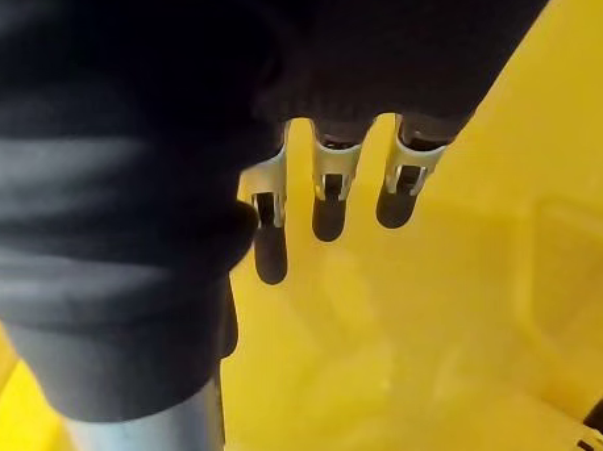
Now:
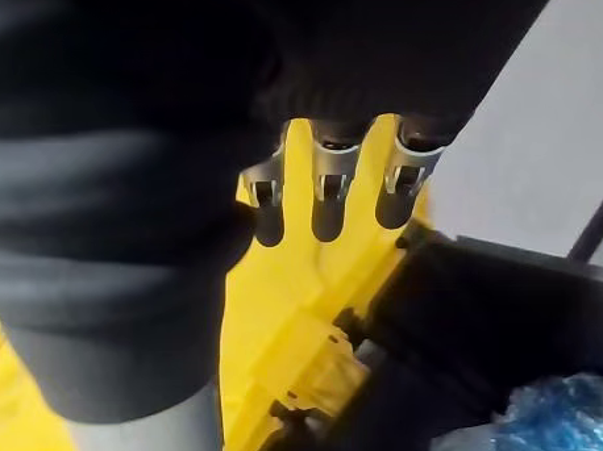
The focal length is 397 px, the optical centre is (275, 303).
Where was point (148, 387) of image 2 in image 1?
on the gripper
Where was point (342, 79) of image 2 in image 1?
on the gripper
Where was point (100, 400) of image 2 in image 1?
on the gripper
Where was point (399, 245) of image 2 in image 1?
out of view
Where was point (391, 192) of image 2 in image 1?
on the gripper
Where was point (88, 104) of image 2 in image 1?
on the gripper
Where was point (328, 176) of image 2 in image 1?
on the gripper
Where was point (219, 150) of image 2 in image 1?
on the gripper
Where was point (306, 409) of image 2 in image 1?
out of view
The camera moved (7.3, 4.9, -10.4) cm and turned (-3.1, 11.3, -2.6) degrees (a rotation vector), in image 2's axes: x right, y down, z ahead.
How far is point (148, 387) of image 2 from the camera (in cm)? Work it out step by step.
Match in image 1: it moves with the camera, so can't triangulate
Depth ~ 5.0 cm
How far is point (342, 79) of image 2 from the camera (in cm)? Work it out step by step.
Match in image 1: it moves with the camera, so can't triangulate
Depth ~ 6.3 cm
